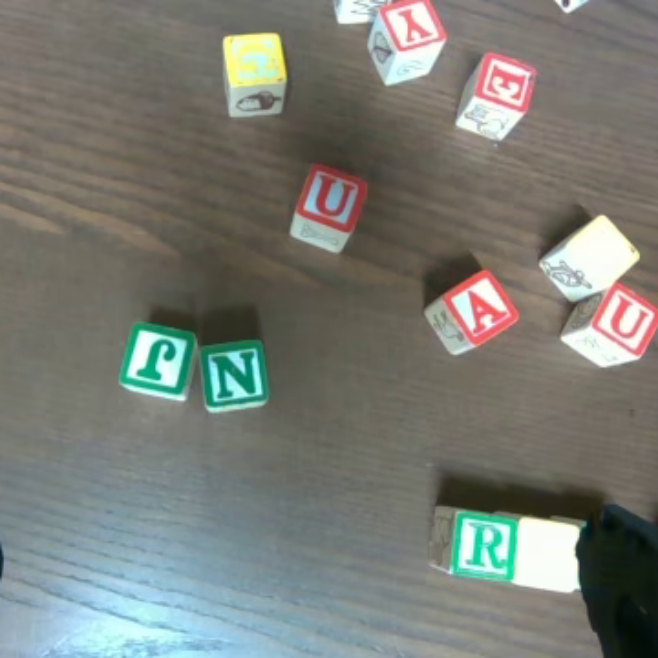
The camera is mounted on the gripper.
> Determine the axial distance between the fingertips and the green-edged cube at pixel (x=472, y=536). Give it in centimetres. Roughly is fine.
~13 cm
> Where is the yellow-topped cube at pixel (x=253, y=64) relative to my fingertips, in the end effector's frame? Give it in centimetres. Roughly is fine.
Left 2 cm, then up 6 cm, then forward 26 cm
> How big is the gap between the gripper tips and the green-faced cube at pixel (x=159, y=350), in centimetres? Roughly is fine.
~19 cm
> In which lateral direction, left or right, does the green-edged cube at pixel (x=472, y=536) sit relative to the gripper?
Right
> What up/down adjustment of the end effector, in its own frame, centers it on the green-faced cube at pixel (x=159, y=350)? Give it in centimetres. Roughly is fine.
Down 6 cm
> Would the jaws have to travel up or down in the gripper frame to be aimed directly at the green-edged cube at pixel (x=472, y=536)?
Down
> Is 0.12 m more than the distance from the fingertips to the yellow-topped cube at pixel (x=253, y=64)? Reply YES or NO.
NO
